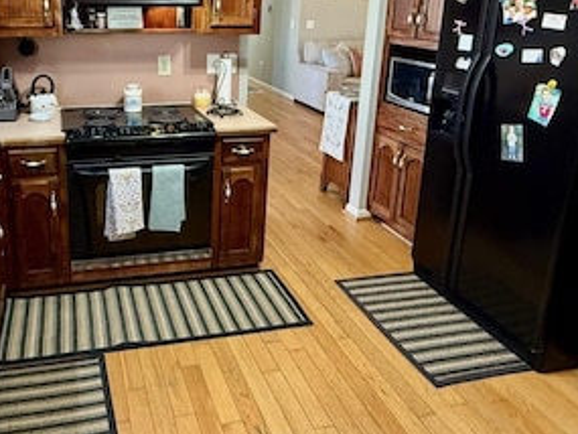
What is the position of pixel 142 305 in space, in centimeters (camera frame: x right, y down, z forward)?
(-77, 44, 271)

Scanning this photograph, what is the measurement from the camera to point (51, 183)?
2408 mm

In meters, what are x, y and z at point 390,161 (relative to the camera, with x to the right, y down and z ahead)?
(0.62, -0.40, 3.63)

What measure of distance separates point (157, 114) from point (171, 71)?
1.21ft

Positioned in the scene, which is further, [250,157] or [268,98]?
[268,98]

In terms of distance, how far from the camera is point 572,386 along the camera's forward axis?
2648 millimetres

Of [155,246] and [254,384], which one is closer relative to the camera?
[254,384]

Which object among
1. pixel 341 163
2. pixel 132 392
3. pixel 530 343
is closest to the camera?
pixel 132 392

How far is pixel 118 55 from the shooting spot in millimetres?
2890

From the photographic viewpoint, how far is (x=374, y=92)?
11.9 ft

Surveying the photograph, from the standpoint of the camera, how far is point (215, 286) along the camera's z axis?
2957 millimetres

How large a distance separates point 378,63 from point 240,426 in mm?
2406

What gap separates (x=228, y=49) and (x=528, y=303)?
6.56 feet

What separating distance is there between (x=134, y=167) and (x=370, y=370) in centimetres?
139

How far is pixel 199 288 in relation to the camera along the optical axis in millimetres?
2916

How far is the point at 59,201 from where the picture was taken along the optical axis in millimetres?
2475

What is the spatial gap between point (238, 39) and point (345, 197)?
1531 mm

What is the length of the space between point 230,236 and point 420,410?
3.90 ft

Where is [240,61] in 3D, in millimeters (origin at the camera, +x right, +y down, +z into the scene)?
(-314, -982, 3203)

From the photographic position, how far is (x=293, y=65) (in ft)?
24.0

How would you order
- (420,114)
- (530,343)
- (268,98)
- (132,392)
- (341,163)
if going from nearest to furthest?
(132,392)
(530,343)
(420,114)
(341,163)
(268,98)

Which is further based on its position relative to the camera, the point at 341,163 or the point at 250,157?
the point at 341,163

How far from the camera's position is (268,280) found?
3.08m
